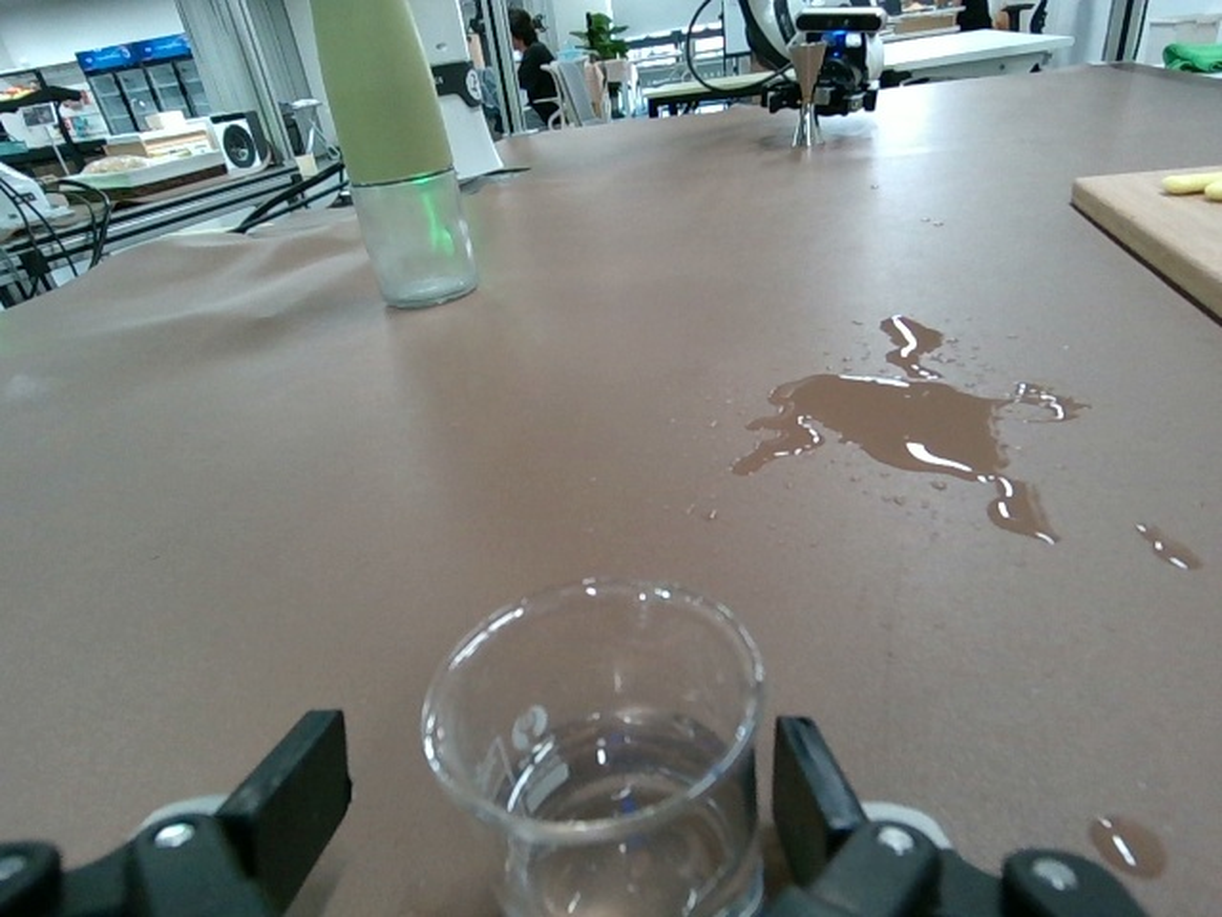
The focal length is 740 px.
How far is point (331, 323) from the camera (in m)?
0.504
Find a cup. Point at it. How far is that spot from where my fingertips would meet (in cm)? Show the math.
Where the fingertips would meet: at (567, 730), depth ≈ 16.4 cm
Cup: at (592, 717), depth ≈ 17.5 cm
Forward = object depth - fingertip depth = 17.5 - 16.4 = 1.1 cm
Right of the fingertips ≈ 0.5 cm
Down from the fingertips ≈ 0.1 cm
Total distance = √(forward² + right² + down²) = √(1.1² + 0.5² + 0.1²) = 1.2 cm
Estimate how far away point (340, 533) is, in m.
0.265
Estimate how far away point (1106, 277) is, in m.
0.390
